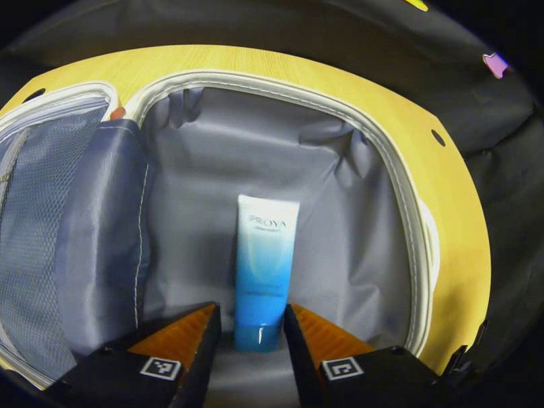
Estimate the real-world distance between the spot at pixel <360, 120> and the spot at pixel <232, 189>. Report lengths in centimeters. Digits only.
13
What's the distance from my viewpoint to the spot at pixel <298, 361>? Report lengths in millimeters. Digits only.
79
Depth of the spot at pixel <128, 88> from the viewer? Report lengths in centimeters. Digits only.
18
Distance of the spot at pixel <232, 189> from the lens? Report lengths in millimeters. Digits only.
162
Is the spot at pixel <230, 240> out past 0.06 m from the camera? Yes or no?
Yes.
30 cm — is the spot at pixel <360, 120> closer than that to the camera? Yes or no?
Yes.
